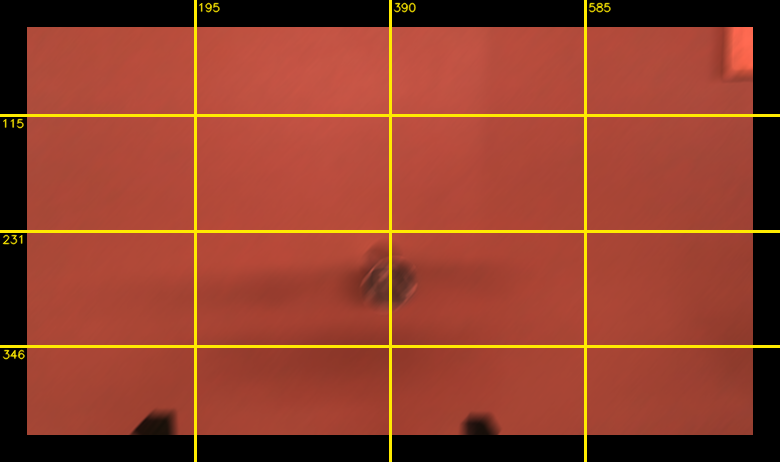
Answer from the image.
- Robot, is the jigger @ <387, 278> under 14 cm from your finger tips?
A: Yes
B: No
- B
